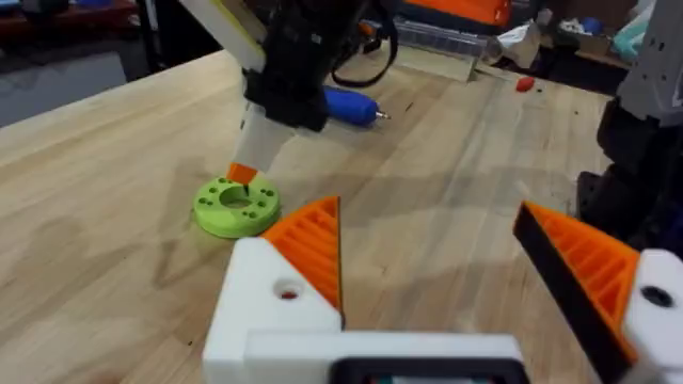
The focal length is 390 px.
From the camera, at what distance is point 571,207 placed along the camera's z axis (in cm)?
49.6

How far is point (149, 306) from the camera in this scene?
0.323 meters

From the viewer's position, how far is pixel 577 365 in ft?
1.048

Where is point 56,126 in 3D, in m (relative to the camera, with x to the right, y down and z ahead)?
(-0.383, -0.094, 0.527)

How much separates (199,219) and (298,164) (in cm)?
16.1

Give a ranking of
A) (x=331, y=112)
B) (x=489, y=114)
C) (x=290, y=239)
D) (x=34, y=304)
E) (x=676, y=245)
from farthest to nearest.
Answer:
(x=489, y=114) > (x=331, y=112) > (x=676, y=245) > (x=34, y=304) > (x=290, y=239)

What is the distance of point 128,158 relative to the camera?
19.12 inches

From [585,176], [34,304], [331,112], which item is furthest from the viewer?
[331,112]

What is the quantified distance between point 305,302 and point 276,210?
293 millimetres

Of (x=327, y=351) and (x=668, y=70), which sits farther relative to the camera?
(x=668, y=70)

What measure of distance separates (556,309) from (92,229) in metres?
0.454

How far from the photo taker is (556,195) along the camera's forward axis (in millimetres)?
515

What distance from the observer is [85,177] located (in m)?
0.447

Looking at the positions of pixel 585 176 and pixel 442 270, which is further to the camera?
pixel 585 176

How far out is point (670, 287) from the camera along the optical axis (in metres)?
0.141

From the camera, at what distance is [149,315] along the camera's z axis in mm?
317

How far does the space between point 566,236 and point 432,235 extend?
0.259 meters

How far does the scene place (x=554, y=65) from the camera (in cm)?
109.4

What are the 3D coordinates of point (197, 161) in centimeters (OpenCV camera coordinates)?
(-17.8, -4.4, 49.4)

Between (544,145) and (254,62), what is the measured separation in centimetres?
51.7

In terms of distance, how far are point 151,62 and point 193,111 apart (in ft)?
6.010

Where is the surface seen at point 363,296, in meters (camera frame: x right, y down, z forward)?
(0.023, 0.091, 0.354)
